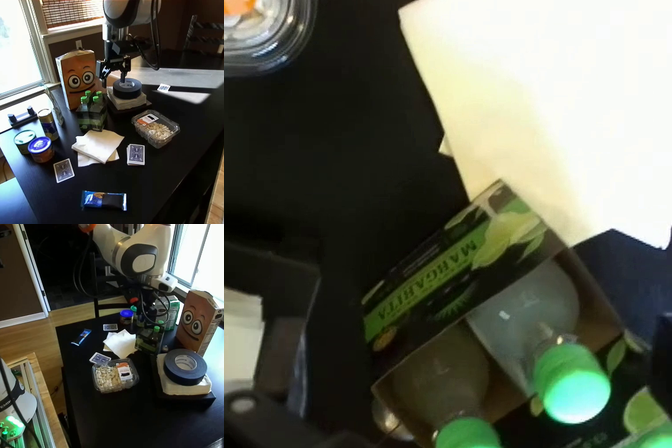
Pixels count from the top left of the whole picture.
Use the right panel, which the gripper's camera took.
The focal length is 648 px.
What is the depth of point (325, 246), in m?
0.401
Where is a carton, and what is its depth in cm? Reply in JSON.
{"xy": [422, 288], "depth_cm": 34.5}
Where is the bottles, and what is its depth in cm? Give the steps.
Pixel: (528, 302)
Edges: (509, 286), (595, 415)
Span in the image = √((595 - 509)² + (415 - 286)²) = 155 px
True span ≈ 6.9 cm
Depth = focal length × true span / span in the image = 648 × 6.9 / 155 = 28.8 cm
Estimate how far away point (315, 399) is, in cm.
43.6
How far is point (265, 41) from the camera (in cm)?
31.3
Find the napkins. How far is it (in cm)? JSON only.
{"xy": [594, 82], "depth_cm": 37.9}
